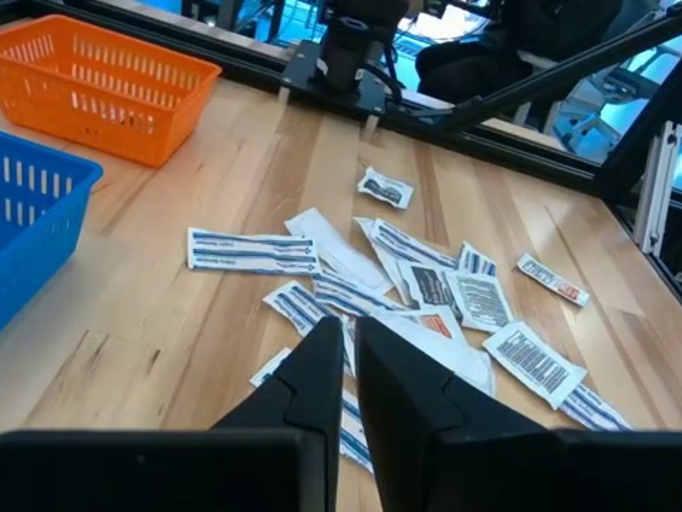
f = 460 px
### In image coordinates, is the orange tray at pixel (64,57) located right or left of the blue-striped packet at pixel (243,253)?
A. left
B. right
A

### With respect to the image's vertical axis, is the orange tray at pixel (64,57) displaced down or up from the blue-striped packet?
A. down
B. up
B

